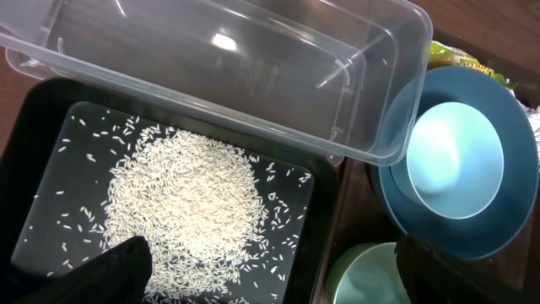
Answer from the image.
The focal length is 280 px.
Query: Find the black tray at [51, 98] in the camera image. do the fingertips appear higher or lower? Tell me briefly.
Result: The fingertips are lower in the camera image.
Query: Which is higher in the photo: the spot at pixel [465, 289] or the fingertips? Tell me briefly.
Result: In the photo, the fingertips appear higher than the spot at pixel [465, 289].
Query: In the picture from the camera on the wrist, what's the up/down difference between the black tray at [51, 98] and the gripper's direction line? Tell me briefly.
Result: 1.2 cm up in the wrist view.
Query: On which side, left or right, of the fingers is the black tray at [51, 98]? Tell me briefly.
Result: It's left for the black tray at [51, 98].
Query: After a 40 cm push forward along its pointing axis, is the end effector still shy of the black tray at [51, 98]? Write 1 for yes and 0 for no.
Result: 0
